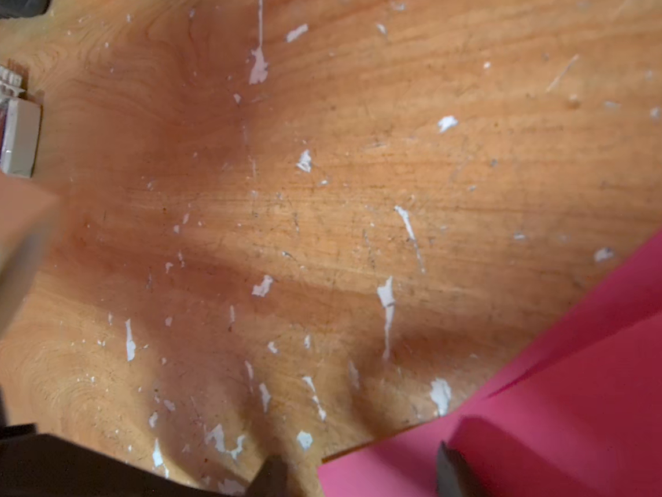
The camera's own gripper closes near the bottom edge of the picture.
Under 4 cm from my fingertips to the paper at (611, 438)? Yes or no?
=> no
